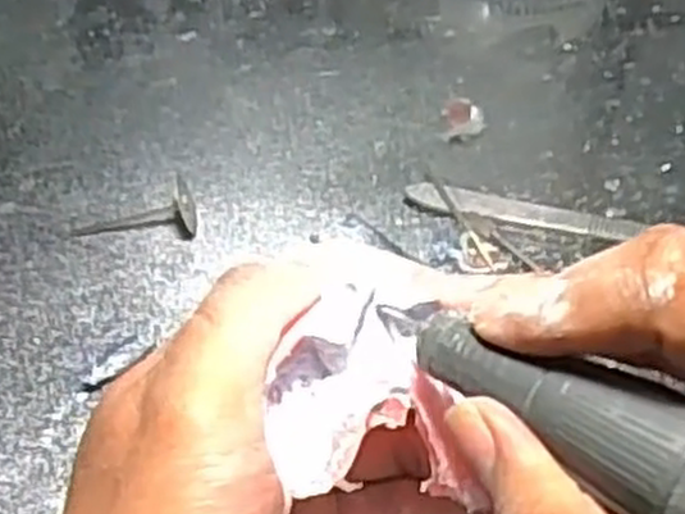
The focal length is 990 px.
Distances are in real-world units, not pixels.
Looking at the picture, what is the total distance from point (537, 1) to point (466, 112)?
3.99 inches

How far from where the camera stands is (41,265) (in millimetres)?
364

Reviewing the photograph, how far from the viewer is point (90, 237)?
373 millimetres

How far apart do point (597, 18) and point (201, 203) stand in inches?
8.32

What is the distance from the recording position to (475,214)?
37.1 cm

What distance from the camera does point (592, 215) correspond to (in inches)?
14.68

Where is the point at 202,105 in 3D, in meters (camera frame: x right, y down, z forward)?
(-0.057, -0.061, 0.430)

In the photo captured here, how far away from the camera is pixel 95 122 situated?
423mm

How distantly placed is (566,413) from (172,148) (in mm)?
257

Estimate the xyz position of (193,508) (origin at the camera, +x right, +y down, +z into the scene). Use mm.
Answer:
(-30, 51, 199)

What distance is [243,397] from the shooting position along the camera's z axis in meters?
0.21

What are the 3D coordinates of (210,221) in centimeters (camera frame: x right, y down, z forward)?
(-4.8, -1.2, 37.9)

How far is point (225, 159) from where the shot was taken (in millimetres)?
404

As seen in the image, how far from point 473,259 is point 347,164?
7.3cm

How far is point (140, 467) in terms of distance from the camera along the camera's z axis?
205mm

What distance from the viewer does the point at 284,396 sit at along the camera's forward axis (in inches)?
9.36
